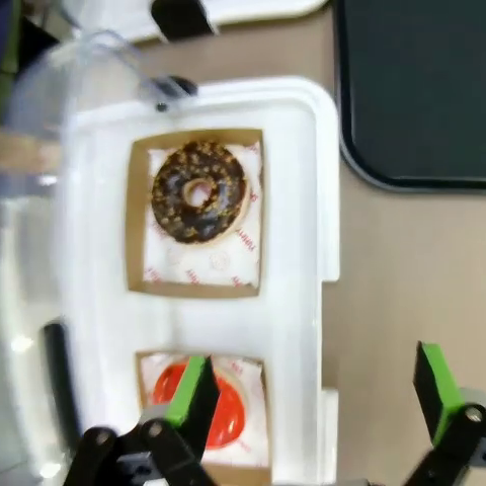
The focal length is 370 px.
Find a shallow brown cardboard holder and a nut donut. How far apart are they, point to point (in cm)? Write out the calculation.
Shallow brown cardboard holder: at (247, 137), depth ~ 31.7 cm
Nut donut: at (201, 162), depth ~ 30.8 cm
Difference across the image ~ 4.6 cm
Depth difference = 31.7 - 30.8 = 0.9 cm
Distance = sqrt(difference across the image**2 + depth difference**2) = sqrt(4.6**2 + 0.9**2) = 4.7 cm
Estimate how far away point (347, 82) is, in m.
0.32
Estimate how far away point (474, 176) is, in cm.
31.0
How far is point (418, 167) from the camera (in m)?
0.32
